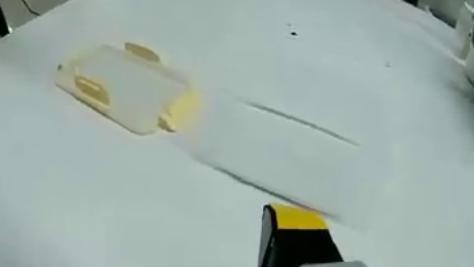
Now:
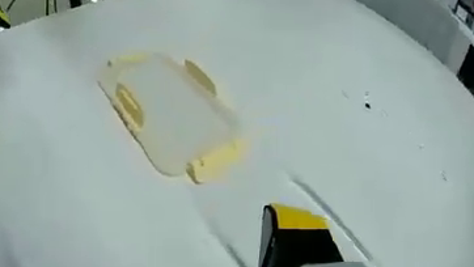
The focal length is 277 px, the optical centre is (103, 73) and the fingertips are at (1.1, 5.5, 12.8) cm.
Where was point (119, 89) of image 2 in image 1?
[78, 80]
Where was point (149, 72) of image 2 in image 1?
[101, 60]
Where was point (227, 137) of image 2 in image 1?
[184, 91]
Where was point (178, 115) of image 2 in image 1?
[136, 87]
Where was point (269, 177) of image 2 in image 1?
[230, 109]
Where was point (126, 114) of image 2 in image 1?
[90, 99]
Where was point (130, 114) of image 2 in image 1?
[94, 97]
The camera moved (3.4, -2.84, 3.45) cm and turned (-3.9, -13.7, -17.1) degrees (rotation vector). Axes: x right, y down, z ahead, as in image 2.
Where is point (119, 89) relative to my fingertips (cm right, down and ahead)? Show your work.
Same point in image 1: (78, 80)
Lens distortion: small
Without the rotation = (78, 80) rotated by (3.9, 13.7, 17.1) degrees = (146, 64)
Disparity in x = 146 - 119 = 27 px
Pixels from centre = 146 - 103 = 43 px
Depth = (focal length * move right - pixels from centre * move ahead) / disparity = (277 * 3.4 - 43 * 3.45) / 27 = (941.8 - 148.35) / 27 = 793.45 / 27 = 29.4 cm
Right of the camera = (x - centre x) * depth / focal length = (119 - 103) * 29.4 / 277 = 1.7 cm
Down from the camera = (y - centre y) * depth / focal length = (89 - 73) * 29.4 / 277 = 1.7 cm
From the fingertips = (right, down, depth) - fingertips = (1.7, 1.7, 29.4) - (1.1, 5.5, 12.8) = (0.6, -3.8, 16.6) cm
Between the fingers? no
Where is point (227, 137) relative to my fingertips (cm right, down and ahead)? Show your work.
Same point in image 1: (184, 91)
Lens distortion: too large to triangulate
Depth ≈ 26.6 cm
Right of the camera ≈ 13.0 cm
Down from the camera ≈ 6.8 cm
From the fingertips = (right, down, depth) - fingertips = (13.0, 6.8, 26.6) - (1.1, 5.5, 12.8) = (11.9, 1.3, 13.8) cm
Between the fingers? no
